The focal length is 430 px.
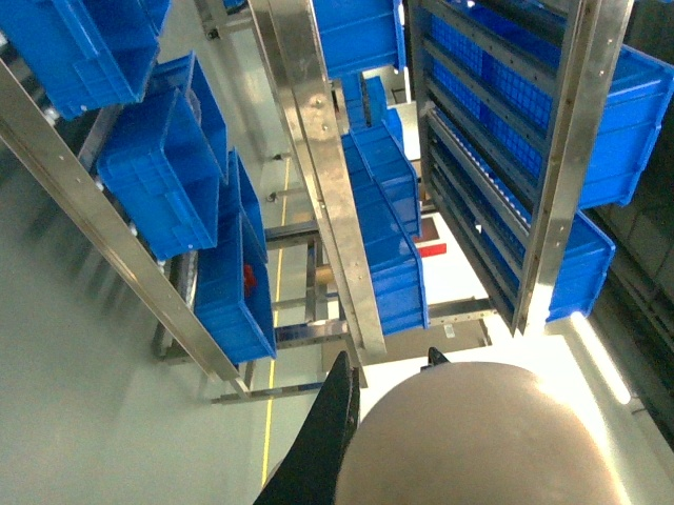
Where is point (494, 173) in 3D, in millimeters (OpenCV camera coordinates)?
(501, -304, 1432)

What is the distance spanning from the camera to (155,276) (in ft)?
3.628

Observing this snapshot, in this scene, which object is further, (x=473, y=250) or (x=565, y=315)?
(x=473, y=250)

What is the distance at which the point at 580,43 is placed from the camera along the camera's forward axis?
2.503ft

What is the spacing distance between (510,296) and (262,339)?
85.7 centimetres

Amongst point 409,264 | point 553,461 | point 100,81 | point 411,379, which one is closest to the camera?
point 553,461

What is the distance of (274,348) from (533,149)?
1.069 meters

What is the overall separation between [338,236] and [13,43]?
0.731m

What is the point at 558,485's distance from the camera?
2.47 inches

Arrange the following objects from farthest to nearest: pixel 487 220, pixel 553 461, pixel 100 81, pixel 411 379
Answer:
pixel 487 220 → pixel 100 81 → pixel 411 379 → pixel 553 461

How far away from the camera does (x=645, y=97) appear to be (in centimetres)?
88.9

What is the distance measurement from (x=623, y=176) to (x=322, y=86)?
79.2cm

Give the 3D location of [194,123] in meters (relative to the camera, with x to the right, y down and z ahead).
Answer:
(-0.474, -0.433, 1.311)

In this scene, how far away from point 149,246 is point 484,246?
3.760 feet

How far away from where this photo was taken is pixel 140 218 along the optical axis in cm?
105.2

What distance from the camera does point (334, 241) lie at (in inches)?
41.85

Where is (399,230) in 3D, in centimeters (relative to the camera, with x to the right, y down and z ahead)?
(16.3, -9.7, 130.8)

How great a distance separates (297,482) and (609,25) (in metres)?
0.924

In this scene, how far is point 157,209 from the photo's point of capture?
3.420ft

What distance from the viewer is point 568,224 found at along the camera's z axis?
1.069m

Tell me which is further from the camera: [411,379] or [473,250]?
[473,250]

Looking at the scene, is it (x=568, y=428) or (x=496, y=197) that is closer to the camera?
(x=568, y=428)

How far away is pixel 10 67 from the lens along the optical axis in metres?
0.744
